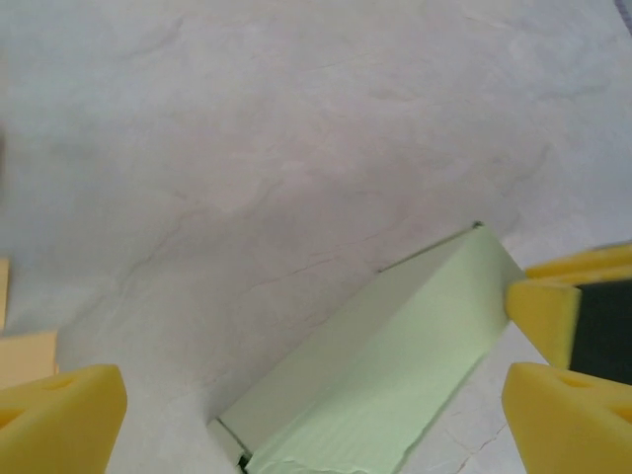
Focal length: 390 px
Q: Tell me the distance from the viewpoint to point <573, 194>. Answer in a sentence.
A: Point <573, 194> sits 37.2 cm from the camera.
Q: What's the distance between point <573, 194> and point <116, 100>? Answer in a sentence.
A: The estimated distance from point <116, 100> to point <573, 194> is 40.3 cm.
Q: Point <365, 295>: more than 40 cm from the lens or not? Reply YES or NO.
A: NO
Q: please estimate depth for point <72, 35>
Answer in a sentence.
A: From the lens, point <72, 35> is about 25.3 cm away.
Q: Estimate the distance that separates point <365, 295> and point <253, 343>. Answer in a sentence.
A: Going straight from point <365, 295> to point <253, 343> covers 7.5 cm.
